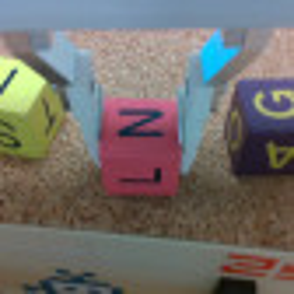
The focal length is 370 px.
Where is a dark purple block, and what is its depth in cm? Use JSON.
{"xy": [264, 127], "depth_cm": 16.0}
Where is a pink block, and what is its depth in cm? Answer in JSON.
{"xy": [141, 148], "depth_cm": 16.4}
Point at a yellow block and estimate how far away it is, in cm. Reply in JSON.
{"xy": [26, 110], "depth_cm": 16.6}
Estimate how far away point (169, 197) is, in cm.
18.0
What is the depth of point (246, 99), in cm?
16.8
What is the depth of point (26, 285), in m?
0.253
